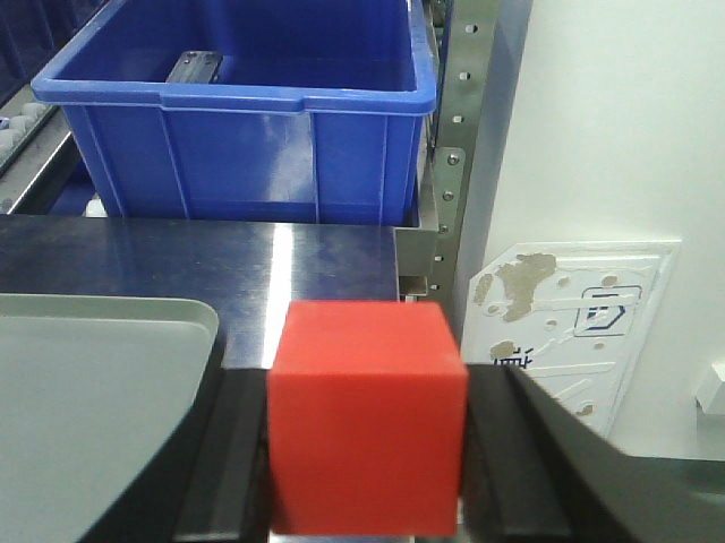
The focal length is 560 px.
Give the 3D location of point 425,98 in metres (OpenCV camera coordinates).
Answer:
(0.053, -0.131, 0.474)

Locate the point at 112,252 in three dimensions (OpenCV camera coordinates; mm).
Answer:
(-226, 0, 508)

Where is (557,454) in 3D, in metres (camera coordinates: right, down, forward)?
(0.026, 0.027, 0.076)

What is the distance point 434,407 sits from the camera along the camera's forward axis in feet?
0.285

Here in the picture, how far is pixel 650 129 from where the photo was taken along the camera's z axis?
0.727m

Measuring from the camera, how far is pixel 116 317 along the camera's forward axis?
1.397 feet

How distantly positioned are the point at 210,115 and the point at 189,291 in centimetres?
15.6

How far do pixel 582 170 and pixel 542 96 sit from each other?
0.408 feet

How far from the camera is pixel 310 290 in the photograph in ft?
1.552

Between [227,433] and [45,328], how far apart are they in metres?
0.398

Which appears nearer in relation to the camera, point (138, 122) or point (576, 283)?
point (138, 122)

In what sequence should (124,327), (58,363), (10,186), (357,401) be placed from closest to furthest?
1. (357,401)
2. (58,363)
3. (124,327)
4. (10,186)

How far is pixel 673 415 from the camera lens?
105.3 cm

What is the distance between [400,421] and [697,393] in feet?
3.697

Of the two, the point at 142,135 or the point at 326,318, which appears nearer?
the point at 326,318

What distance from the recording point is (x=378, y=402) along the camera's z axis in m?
0.086

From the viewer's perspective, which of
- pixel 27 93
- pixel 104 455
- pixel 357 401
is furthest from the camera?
pixel 27 93

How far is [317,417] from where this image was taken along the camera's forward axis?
8.6 cm

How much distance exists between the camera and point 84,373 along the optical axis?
0.385m

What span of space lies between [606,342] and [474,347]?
222mm

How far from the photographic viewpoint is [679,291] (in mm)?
883
